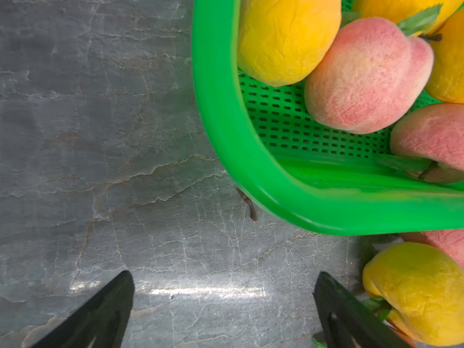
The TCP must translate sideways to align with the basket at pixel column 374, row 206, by seven centimetres to the right.
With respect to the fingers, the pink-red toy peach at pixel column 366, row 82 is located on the right.
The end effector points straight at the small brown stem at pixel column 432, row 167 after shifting twenty centimetres to the right and one centimetre up.
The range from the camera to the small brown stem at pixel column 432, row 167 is eighteen centimetres.
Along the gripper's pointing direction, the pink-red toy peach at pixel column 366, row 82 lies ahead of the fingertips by seven centimetres.
